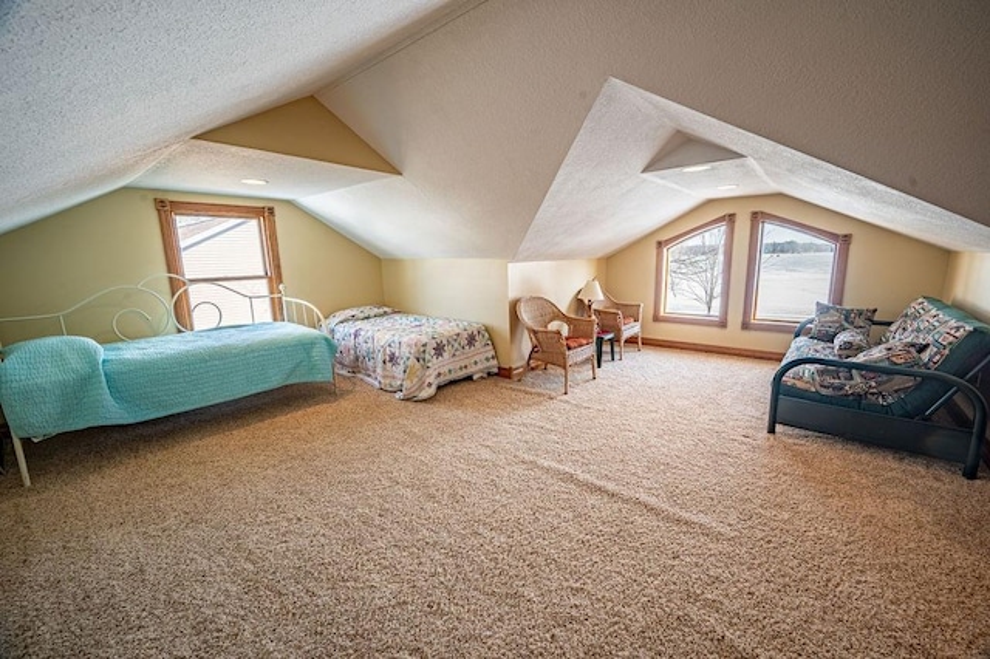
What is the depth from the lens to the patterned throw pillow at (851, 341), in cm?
329.3
